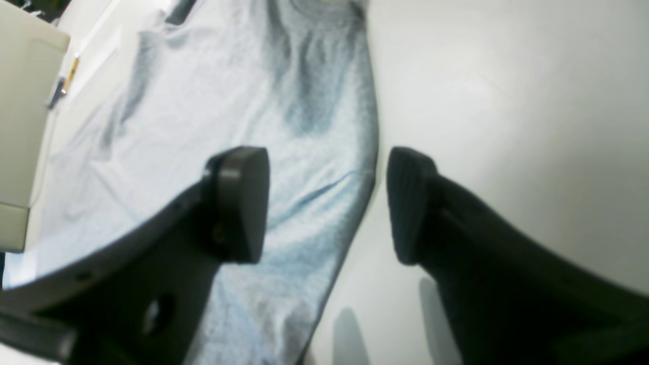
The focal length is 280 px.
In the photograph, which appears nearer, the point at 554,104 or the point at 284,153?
the point at 554,104

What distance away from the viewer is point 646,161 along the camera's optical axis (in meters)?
0.125

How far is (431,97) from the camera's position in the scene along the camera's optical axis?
186mm

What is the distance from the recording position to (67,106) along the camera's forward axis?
0.614 metres

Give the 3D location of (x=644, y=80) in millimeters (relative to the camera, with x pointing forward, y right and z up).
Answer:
(133, 156, 50)

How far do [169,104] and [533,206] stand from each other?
40.8cm

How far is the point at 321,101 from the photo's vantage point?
0.235 m

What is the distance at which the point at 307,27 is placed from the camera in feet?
0.893

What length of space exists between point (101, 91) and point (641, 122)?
28.03 inches

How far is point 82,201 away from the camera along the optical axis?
43.6 centimetres

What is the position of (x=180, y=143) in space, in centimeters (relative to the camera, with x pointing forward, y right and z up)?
(33.1, -17.2, 4.7)

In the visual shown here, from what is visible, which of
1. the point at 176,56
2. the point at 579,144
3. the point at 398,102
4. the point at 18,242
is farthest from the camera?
the point at 18,242

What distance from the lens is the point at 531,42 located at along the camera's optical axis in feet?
0.536

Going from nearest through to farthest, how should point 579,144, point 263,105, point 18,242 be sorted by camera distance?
point 579,144 → point 263,105 → point 18,242

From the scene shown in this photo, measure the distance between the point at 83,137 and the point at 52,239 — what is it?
185 mm

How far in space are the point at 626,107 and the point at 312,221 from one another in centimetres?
18.5

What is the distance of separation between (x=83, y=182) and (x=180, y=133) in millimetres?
258

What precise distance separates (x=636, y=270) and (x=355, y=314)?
135 millimetres

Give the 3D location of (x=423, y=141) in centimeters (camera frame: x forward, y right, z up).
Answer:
(18.0, 6.4, 2.7)

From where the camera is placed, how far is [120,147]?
413mm

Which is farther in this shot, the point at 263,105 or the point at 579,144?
the point at 263,105

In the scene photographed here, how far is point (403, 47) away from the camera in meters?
0.208

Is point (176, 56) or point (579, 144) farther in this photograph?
point (176, 56)
